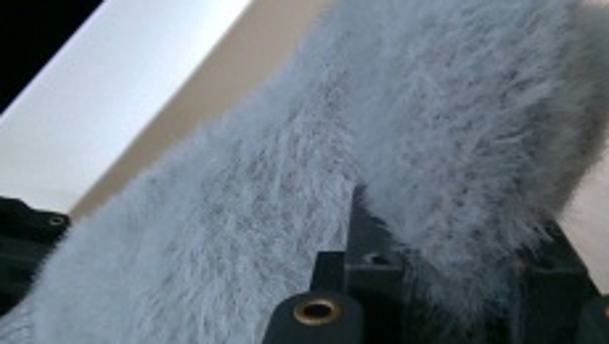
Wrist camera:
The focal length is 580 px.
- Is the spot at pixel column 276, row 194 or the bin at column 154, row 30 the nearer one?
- In the comparison between the spot at pixel column 276, row 194 and the bin at column 154, row 30, the closer to the camera is the spot at pixel column 276, row 194.
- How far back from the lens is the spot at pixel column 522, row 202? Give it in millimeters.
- From where the picture was taken, the spot at pixel column 522, row 202 is about 79 mm away.
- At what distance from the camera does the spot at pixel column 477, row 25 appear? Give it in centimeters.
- From the viewpoint of this photo, the spot at pixel column 477, row 25 is 7.8 cm away.
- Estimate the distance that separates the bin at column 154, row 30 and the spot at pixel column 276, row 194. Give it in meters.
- The Euclidean distance from the bin at column 154, row 30 to the spot at pixel column 276, row 194 measures 0.428 m.
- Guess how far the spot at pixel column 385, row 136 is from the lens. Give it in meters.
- The estimated depth of the spot at pixel column 385, row 136 from the camera is 0.088 m.
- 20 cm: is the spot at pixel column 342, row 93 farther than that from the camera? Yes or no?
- No.
